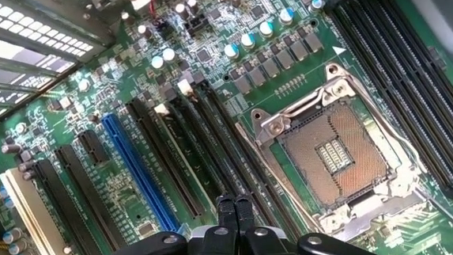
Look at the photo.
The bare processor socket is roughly 4.8 cm across.
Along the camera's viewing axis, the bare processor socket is 19.8 cm out.
